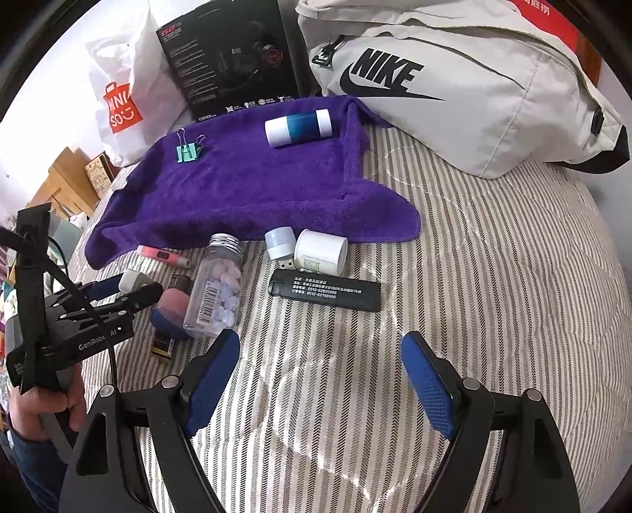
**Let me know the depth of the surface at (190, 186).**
The depth is 26.7 centimetres.

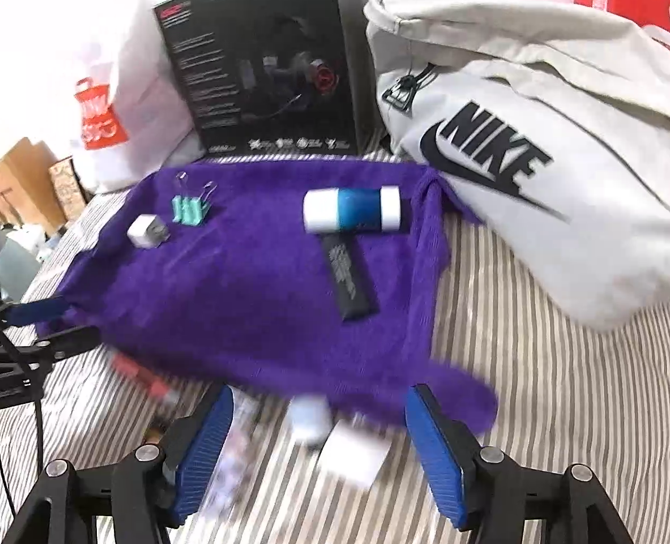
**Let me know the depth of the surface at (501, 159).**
The depth is 20.2 centimetres.

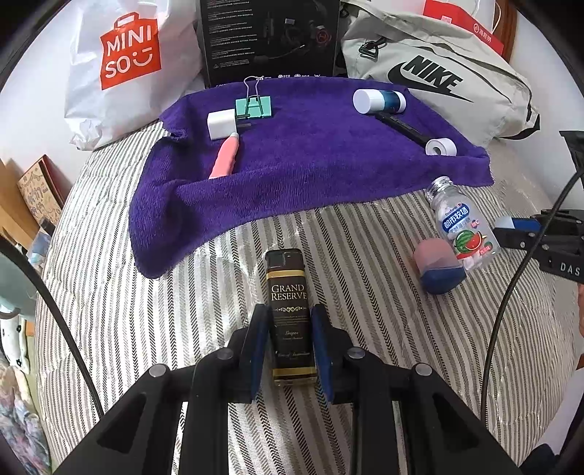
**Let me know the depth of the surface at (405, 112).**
The depth is 25.9 centimetres.

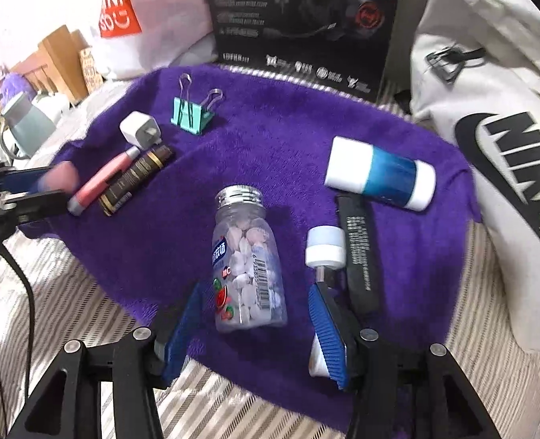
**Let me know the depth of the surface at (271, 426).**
The depth is 10.9 centimetres.

